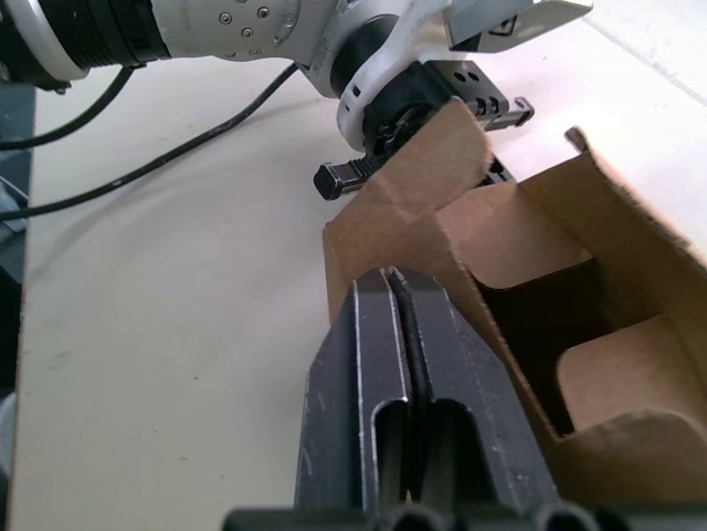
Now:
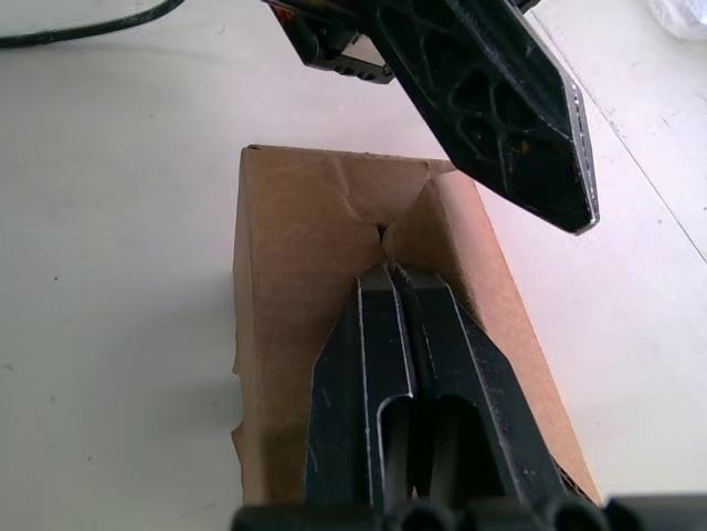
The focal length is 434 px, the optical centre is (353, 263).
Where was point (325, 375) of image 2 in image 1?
on the gripper
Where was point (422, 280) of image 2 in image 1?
on the gripper
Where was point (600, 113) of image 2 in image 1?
[640, 57]
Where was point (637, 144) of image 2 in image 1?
[693, 73]
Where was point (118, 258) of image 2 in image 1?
[239, 347]
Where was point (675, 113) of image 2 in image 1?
out of view
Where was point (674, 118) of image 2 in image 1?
out of view
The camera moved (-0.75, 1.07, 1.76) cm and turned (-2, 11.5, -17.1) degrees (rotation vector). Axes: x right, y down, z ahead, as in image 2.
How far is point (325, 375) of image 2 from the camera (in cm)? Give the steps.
In image 1: it moves with the camera, so can't triangulate
Depth ~ 6.5 cm
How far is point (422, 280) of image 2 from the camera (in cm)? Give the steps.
In image 1: it moves with the camera, so can't triangulate
Depth ~ 9.3 cm
